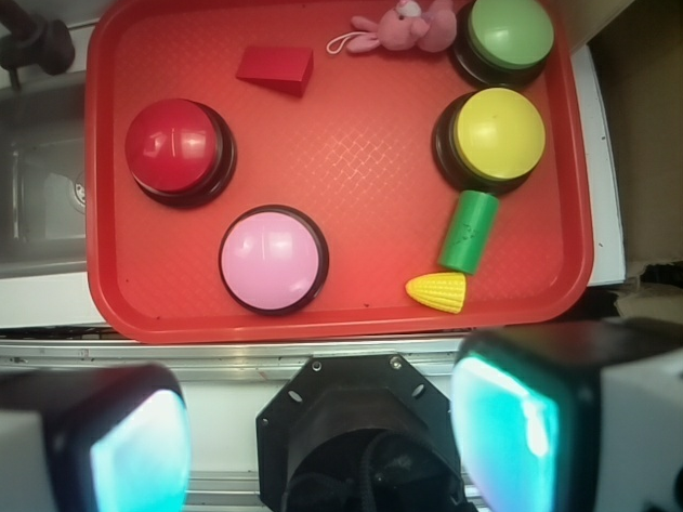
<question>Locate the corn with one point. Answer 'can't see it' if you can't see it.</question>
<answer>(438,291)</answer>
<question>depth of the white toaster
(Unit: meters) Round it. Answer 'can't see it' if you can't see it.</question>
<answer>can't see it</answer>
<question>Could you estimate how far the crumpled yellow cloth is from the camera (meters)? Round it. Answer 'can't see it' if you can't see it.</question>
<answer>can't see it</answer>
